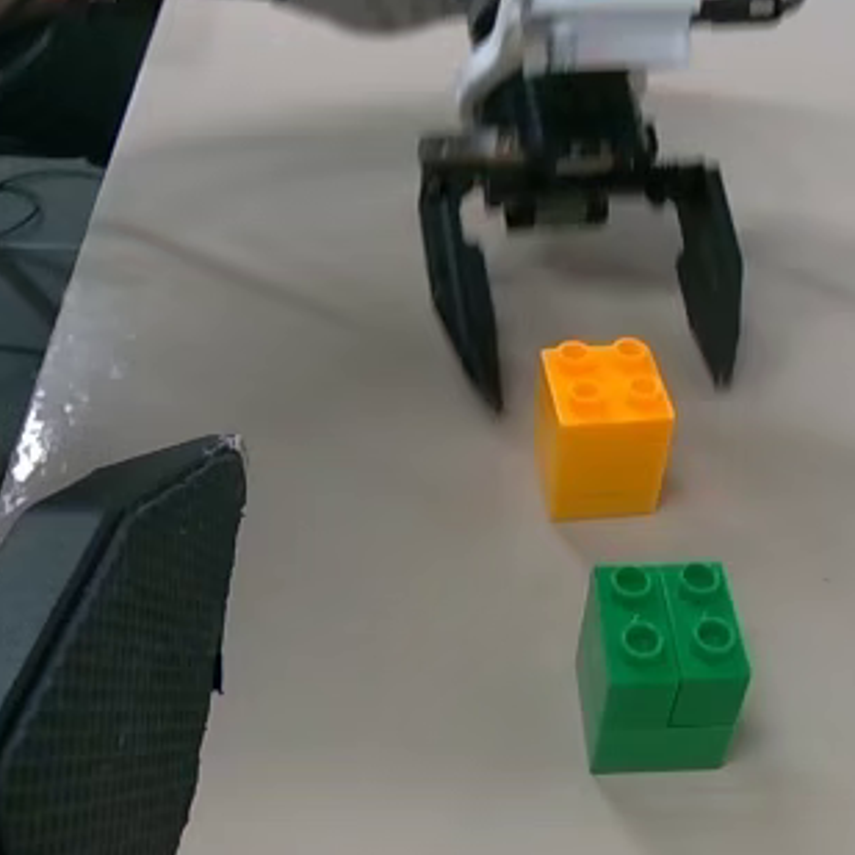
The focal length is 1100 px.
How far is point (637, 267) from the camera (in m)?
0.39
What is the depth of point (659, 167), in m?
0.34
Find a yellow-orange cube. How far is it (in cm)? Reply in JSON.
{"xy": [604, 399], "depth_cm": 28.3}
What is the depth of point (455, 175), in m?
0.33
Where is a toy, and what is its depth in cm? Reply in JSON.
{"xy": [659, 646], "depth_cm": 22.6}
